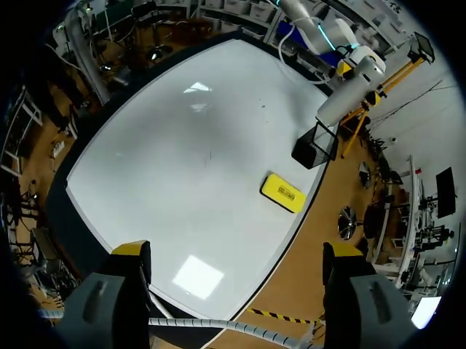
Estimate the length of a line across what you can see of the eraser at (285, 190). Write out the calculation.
True size ≈ 5.5 cm
Edges: (277, 203), (290, 183)
Apparent size = √((290 − 277)² + (203 − 183)²) = 24 px
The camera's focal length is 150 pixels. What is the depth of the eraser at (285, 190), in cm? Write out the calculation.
Depth = focal length × true size / apparent size = 150 × 5.5 / 24 = 34.4 cm
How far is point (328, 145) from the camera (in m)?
0.352
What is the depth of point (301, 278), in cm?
110.2
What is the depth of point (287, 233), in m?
0.343
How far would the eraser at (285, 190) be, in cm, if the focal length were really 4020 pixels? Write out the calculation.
Depth = focal length × true size / apparent size = 4020 × 5.5 / 24 = 921.2 cm
